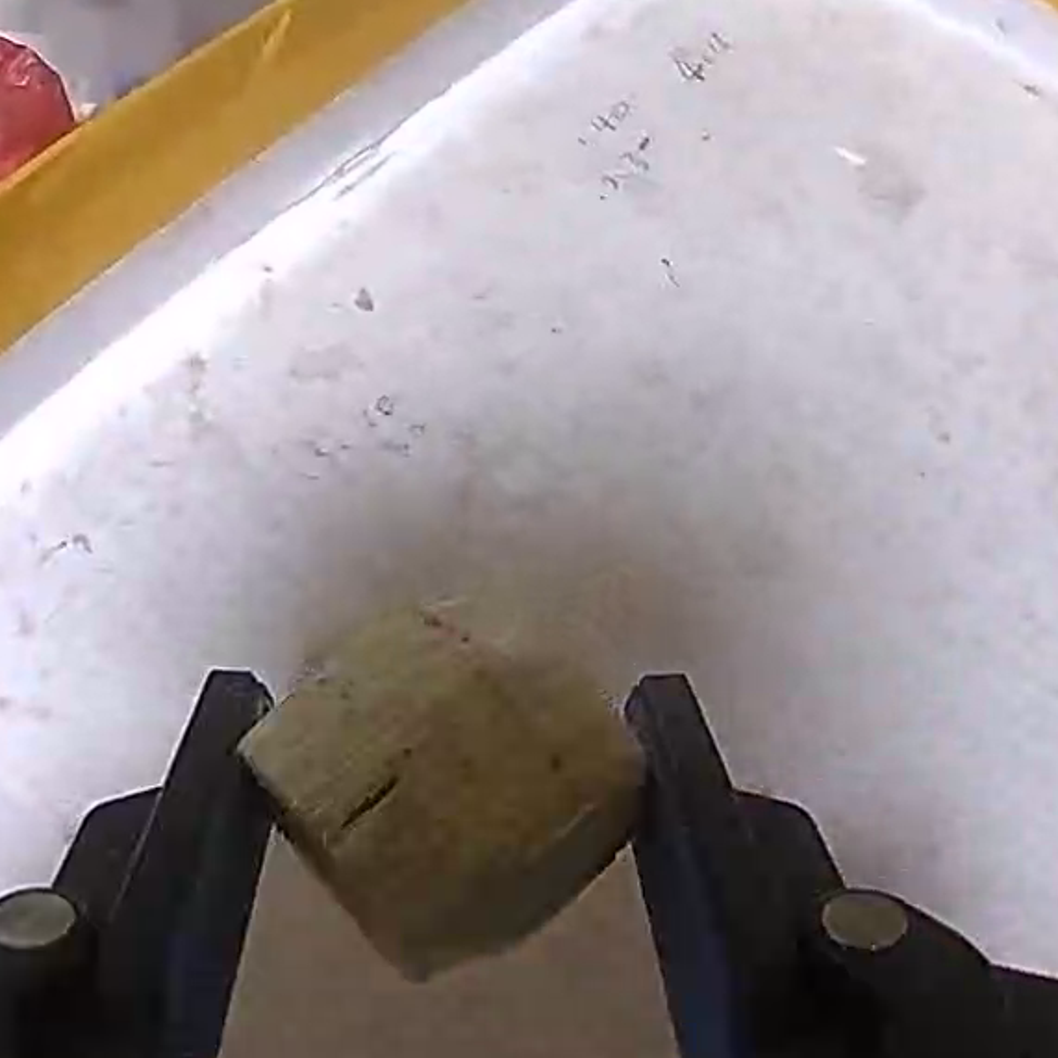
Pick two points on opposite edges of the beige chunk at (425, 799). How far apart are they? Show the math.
Real size: about 3.0 cm
Opposite edges: (325, 889), (576, 666)
Size in pixels = sqrt((576 - 325)^2 + (889 - 666)^2) = 336 px
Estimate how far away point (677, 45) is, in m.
0.238
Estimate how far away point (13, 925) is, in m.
0.073
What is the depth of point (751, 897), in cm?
8.0
